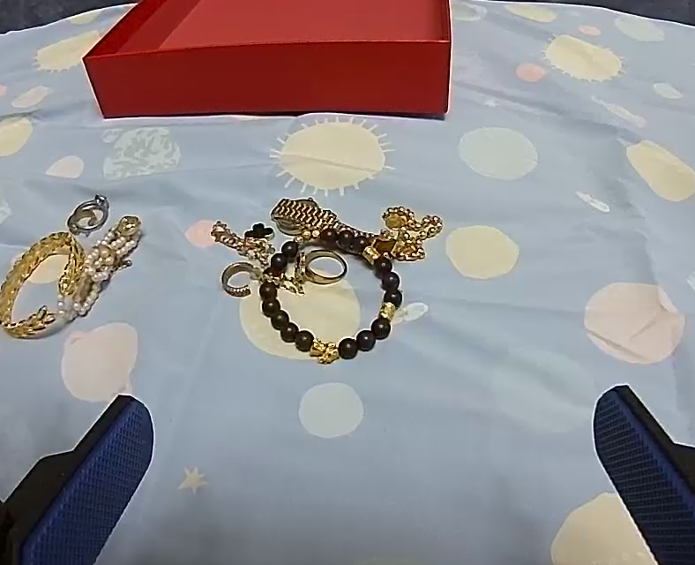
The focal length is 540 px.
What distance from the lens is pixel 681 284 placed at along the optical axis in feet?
0.748

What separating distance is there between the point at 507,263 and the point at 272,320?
0.110 m

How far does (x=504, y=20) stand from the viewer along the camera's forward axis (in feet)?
1.338

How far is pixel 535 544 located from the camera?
0.165 meters

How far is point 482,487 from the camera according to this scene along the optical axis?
181mm

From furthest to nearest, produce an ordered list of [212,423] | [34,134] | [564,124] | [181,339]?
[34,134], [564,124], [181,339], [212,423]

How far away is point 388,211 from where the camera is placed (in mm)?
271

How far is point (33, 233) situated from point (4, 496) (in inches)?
6.00

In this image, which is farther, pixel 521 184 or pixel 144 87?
pixel 144 87

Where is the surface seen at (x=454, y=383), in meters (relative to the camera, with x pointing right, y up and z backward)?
(0.042, -0.040, -0.208)

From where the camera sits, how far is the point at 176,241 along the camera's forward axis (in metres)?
0.264

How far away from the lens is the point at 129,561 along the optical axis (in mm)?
167

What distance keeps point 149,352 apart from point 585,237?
0.695 ft

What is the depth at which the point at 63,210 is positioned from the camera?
0.282 m

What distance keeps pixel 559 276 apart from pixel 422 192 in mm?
84

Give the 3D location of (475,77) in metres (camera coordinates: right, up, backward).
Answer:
(0.088, 0.140, -0.347)

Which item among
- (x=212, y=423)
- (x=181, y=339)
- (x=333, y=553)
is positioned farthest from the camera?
(x=181, y=339)

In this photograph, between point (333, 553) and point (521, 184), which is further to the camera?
point (521, 184)

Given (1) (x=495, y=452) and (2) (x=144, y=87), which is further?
(2) (x=144, y=87)

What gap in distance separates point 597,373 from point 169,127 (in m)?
0.280

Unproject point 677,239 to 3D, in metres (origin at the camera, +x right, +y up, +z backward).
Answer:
(0.171, 0.019, -0.244)

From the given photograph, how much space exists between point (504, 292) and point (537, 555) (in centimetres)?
11.6

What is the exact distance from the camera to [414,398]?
0.206 meters
